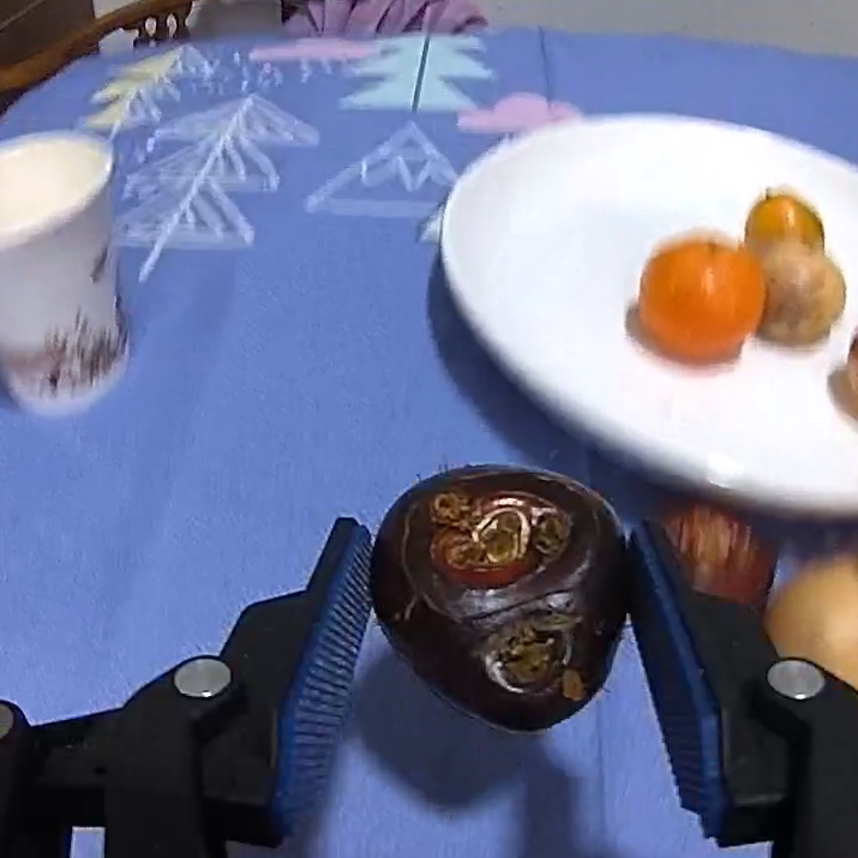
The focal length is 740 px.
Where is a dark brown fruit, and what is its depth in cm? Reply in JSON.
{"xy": [499, 597], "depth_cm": 10.4}
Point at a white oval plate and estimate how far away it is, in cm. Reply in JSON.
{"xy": [581, 276], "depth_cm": 31.1}
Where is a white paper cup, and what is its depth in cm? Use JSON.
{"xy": [29, 276], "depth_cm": 20.0}
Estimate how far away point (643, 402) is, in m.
0.256
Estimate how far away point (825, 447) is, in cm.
24.5
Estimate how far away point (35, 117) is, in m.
0.424
